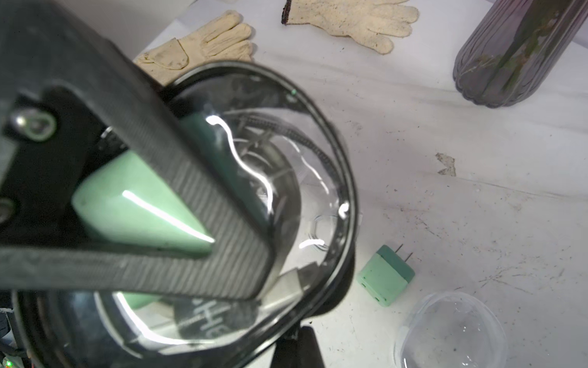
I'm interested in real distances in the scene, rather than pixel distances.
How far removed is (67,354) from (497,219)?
0.378 meters

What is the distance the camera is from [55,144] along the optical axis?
6.5 cm

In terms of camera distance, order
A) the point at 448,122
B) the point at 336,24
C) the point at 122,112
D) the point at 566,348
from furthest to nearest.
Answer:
1. the point at 336,24
2. the point at 448,122
3. the point at 566,348
4. the point at 122,112

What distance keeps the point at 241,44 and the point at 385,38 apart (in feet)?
0.767

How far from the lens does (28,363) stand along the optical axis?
282 mm

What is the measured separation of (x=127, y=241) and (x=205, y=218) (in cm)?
2.5

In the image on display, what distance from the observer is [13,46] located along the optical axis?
0.187ft

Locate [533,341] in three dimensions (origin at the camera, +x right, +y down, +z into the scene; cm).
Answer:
(23.7, 14.5, 25.2)

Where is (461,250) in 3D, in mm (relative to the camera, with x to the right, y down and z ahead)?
(189, 70, 292)

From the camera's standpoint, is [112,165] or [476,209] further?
[476,209]

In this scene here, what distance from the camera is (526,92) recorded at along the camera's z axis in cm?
33.4

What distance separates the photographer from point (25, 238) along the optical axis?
6.3 cm

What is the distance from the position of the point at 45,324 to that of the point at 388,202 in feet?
1.023

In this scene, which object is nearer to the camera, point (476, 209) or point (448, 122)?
point (476, 209)

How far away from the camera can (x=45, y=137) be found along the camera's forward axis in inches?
2.47

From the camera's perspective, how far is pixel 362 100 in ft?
1.262

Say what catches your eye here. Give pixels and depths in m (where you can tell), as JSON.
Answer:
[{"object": "black-rimmed case", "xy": [313, 168]}, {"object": "metal USB plug", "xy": [289, 284]}, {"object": "packed mint-green charger", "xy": [128, 204], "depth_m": 0.069}]

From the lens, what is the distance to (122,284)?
62 mm
